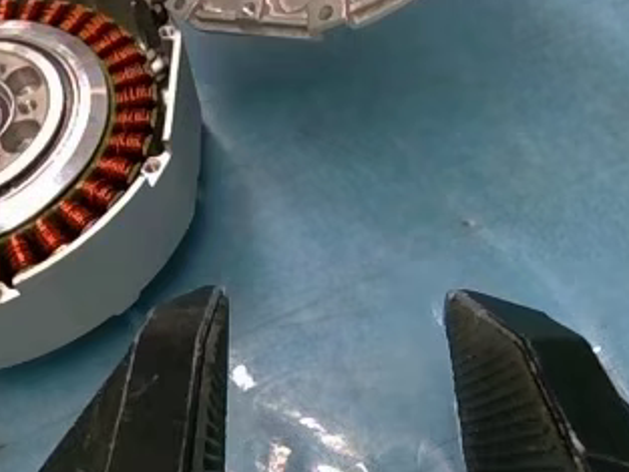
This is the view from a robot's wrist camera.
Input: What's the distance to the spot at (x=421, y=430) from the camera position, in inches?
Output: About 5 in from the camera.
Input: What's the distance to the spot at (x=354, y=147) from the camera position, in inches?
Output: About 7 in from the camera.
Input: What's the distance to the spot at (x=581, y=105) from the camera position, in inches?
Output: About 7 in from the camera.
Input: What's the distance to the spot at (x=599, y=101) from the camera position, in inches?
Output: About 7 in from the camera.
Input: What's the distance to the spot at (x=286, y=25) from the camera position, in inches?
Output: About 5 in from the camera.
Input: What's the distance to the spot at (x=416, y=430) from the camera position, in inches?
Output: About 5 in from the camera.
